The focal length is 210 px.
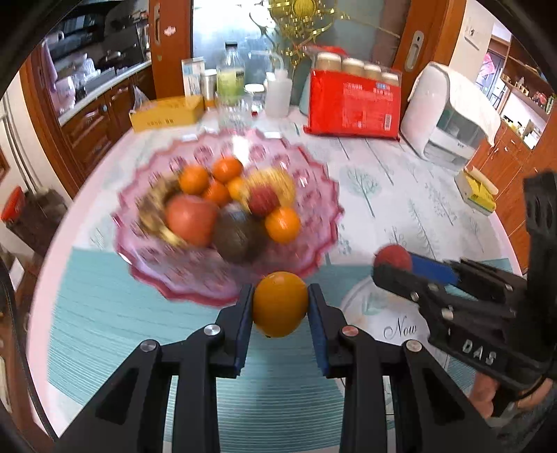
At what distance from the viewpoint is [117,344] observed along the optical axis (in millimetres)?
178

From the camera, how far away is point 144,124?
41.3 centimetres

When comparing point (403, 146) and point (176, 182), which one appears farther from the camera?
point (403, 146)

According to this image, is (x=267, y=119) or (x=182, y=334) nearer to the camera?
(x=182, y=334)

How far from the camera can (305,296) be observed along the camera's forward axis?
0.113 meters

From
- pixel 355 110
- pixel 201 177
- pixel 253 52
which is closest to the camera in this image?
pixel 201 177

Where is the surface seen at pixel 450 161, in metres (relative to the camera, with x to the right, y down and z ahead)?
(0.556, -0.239, 0.487)

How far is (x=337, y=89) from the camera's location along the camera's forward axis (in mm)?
375

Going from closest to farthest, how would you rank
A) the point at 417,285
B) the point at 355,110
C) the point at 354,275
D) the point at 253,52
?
the point at 417,285 < the point at 354,275 < the point at 355,110 < the point at 253,52

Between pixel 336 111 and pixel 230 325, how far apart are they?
47.7 cm

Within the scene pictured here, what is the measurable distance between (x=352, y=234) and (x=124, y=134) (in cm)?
171.7

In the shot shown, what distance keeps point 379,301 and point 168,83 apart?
2.527ft

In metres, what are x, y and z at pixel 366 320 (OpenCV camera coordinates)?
(0.109, 0.103, 0.234)

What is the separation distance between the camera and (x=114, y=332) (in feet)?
0.606

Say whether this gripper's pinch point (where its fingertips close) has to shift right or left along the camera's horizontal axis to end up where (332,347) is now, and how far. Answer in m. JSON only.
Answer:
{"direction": "right", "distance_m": 0.021}

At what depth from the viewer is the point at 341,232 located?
0.306 metres

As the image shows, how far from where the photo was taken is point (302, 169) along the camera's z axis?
0.966ft

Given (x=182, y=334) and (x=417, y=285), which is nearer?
(x=417, y=285)

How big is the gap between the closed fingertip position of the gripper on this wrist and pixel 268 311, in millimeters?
27

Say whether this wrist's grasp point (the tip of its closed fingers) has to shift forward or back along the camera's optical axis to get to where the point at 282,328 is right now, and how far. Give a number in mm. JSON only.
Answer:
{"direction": "back", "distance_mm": 23}

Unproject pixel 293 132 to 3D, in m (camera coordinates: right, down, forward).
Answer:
(0.038, -0.240, 0.455)

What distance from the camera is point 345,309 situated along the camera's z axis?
0.790 feet

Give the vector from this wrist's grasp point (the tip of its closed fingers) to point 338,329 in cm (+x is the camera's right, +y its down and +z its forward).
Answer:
(2.5, 0.3, -5.2)

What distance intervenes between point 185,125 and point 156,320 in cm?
44.0

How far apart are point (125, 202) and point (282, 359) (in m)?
0.262

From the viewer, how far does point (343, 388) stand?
186 millimetres

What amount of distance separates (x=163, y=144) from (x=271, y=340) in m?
0.436
